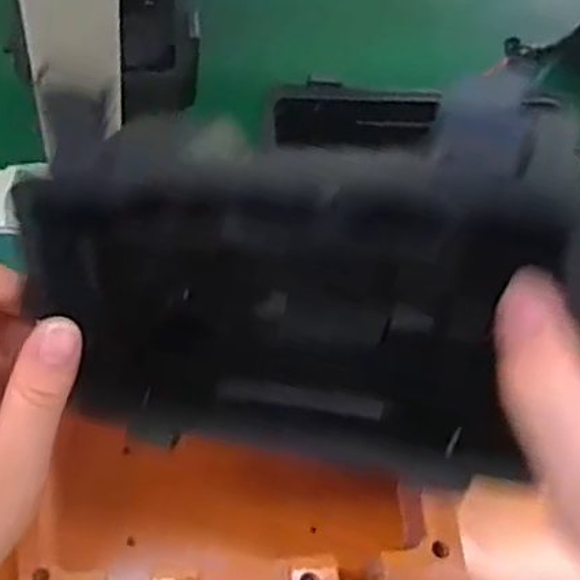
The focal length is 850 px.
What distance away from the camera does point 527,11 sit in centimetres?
62.2

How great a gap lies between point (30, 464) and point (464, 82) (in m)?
0.413

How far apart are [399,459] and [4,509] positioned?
0.158 m

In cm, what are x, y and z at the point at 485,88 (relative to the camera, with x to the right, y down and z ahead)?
(12.3, -12.8, 57.9)

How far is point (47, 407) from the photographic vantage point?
27.8 cm

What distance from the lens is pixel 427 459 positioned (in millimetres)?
345

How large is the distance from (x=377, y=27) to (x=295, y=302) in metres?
0.331

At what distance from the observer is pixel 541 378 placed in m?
0.231

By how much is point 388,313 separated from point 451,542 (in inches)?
4.57

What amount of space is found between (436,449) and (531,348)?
12.1 cm

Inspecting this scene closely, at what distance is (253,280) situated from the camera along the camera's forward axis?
1.135ft

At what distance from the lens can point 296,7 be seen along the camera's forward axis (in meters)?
0.620

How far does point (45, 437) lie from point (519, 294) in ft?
0.520

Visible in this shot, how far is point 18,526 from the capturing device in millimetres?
284

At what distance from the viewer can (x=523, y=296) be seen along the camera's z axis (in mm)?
238

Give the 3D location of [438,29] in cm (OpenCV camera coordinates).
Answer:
(9.8, -17.4, 60.8)

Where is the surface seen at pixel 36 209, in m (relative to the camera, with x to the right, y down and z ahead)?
(-0.082, -0.026, 0.270)

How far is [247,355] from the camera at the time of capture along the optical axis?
0.353 metres
